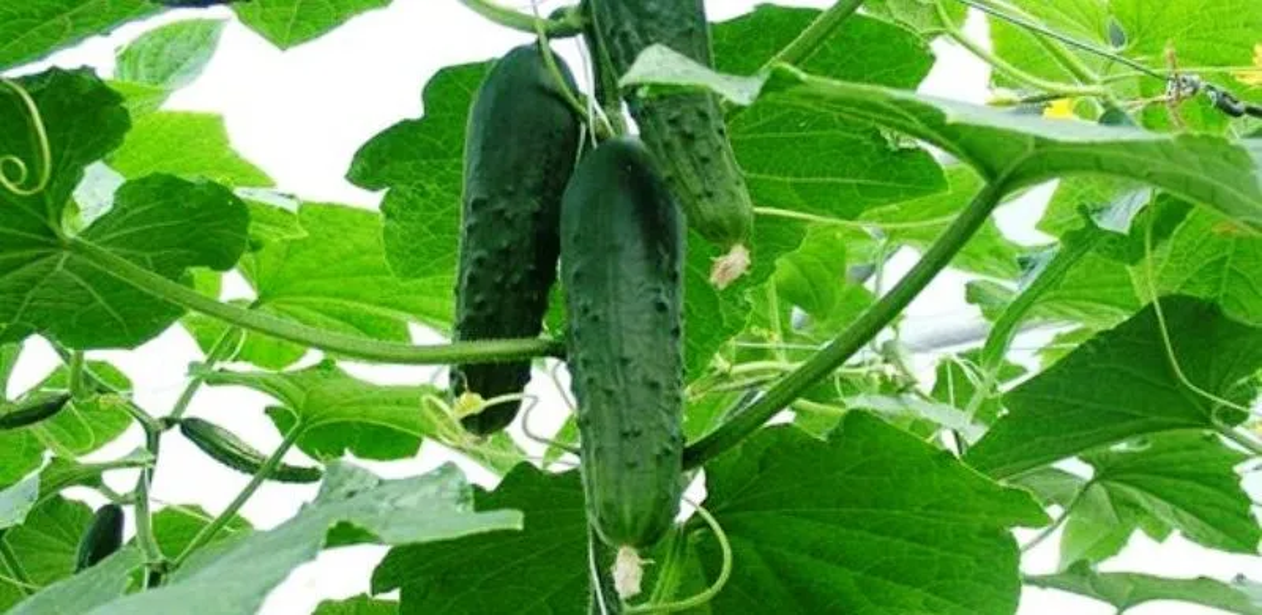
What depth does the camera see the green stem near (x=316, y=335) at? I need it in mm. Number only.

951

What's nearer the camera in this picture, the hanging cucumber near (x=625, y=339) or the point at (x=379, y=320)?

hanging cucumber near (x=625, y=339)

Distance of the cucumber stem attachment near (x=851, y=333) relative to the green stem near (x=316, y=335)? I need it in mm. Number only.

163

Which sits closer to the camera, the point at (x=524, y=484) or the point at (x=709, y=190), in this frame?

point at (x=709, y=190)

Is the cucumber stem attachment near (x=851, y=333) nearer the camera than the point at (x=451, y=101), or is it the reverse?

cucumber stem attachment near (x=851, y=333)

